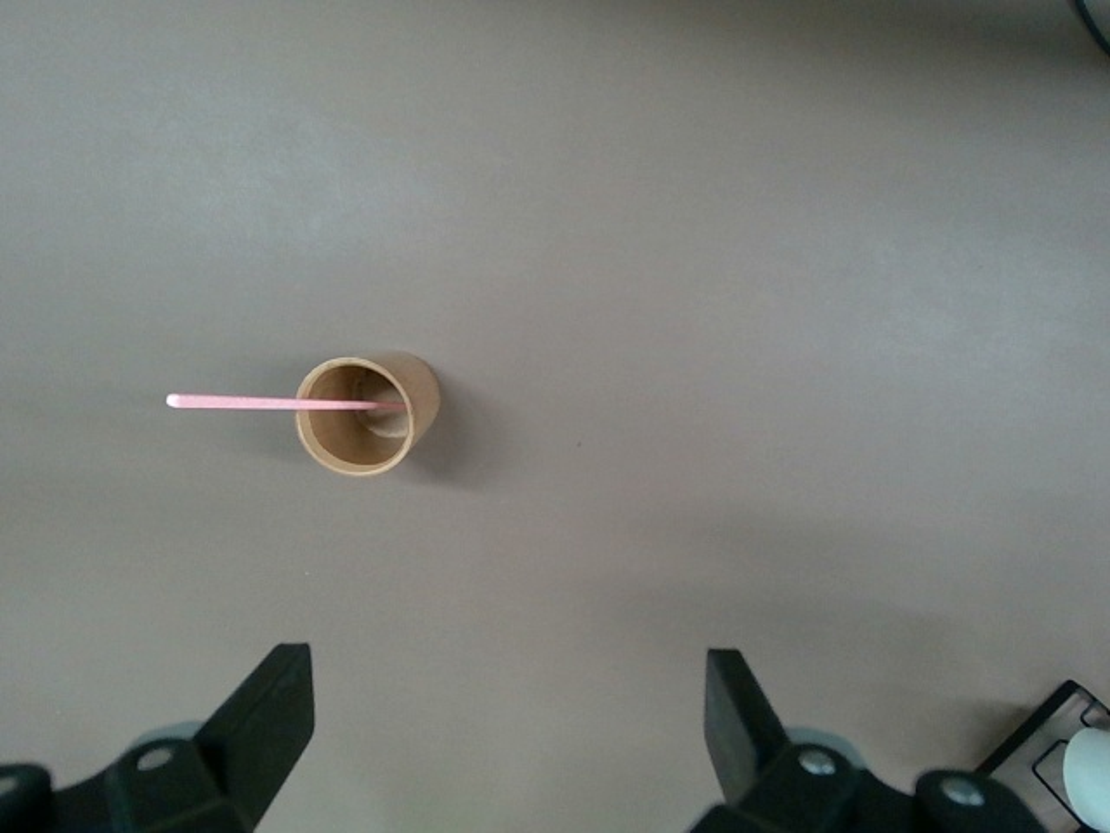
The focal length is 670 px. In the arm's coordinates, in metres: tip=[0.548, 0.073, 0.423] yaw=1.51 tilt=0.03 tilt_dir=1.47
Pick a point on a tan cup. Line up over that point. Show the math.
Tan cup: pixel (359, 443)
Spot straight below the gripper: (529, 431)
Offset right in the picture ≈ -0.131 m
Offset up in the picture ≈ 0.000 m
Picture right, in the arm's axes = (cos(yaw), sin(yaw)) = (cos(1.51), sin(1.51)) = (0.061, 0.998)
Picture up, in the arm's axes = (-sin(yaw), cos(yaw)) = (-0.998, 0.061)
Move = offset right * picture right + offset up * picture up = -0.131 * (0.061, 0.998) + 0.000 * (-0.998, 0.061) = (-0.008, -0.131) m
Target = tip + move = (0.548, 0.073) + (-0.008, -0.131) = (0.540, -0.058) m
Length of the move = sqrt((-0.008)^2 + (-0.131)^2) = 0.131 m
Already lined up (within 0.02 m)? 0.131 >= 0.02, so no
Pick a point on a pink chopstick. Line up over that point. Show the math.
Pink chopstick: pixel (179, 400)
Spot straight below the gripper: (529, 431)
Offset right in the picture ≈ -0.190 m
Offset up in the picture ≈ 0.048 m
Picture right, in the arm's axes = (cos(yaw), sin(yaw)) = (cos(1.51), sin(1.51)) = (0.061, 0.998)
Picture up, in the arm's axes = (-sin(yaw), cos(yaw)) = (-0.998, 0.061)
Move = offset right * picture right + offset up * picture up = -0.190 * (0.061, 0.998) + 0.048 * (-0.998, 0.061) = (-0.059, -0.187) m
Target = tip + move = (0.548, 0.073) + (-0.059, -0.187) = (0.489, -0.114) m
Length of the move = sqrt((-0.059)^2 + (-0.187)^2) = 0.196 m
Already lined up (within 0.02 m)? 0.196 >= 0.02, so no
